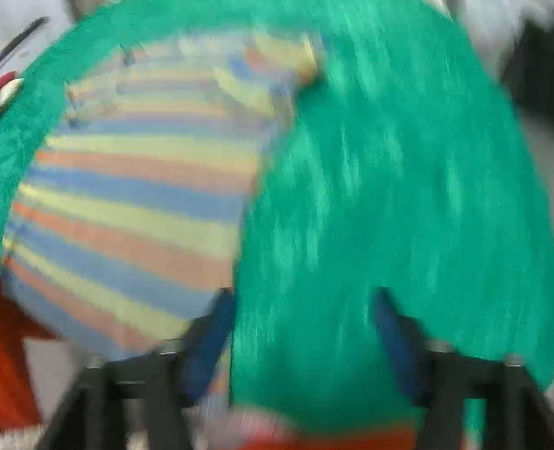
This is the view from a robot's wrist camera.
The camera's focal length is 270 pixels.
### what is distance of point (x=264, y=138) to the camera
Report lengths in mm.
approx. 251 millimeters

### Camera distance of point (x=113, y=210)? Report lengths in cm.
approx. 23 centimeters

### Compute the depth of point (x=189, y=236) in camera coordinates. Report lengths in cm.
approx. 21 centimeters

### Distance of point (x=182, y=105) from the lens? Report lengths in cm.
approx. 29 centimeters

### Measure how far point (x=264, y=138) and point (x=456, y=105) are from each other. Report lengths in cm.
approx. 26 centimeters

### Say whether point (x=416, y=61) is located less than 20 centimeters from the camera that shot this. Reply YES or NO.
NO

